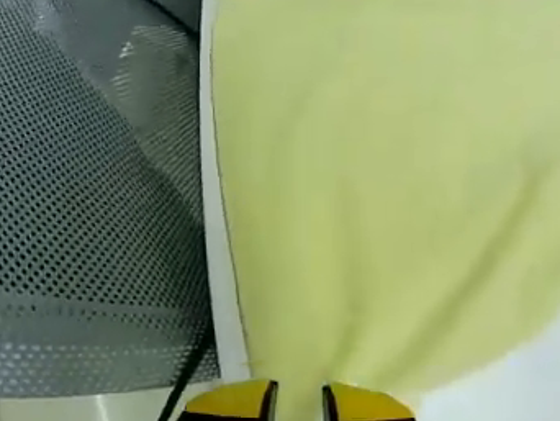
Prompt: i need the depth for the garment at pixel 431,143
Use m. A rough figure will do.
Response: About 0.17 m.

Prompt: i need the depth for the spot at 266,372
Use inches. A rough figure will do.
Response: About 6 in.

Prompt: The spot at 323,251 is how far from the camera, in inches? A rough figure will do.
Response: About 6 in.

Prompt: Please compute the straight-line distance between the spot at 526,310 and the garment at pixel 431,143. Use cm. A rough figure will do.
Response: About 10 cm.

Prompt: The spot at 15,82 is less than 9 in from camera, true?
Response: Yes.

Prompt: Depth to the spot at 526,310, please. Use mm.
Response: About 136 mm.

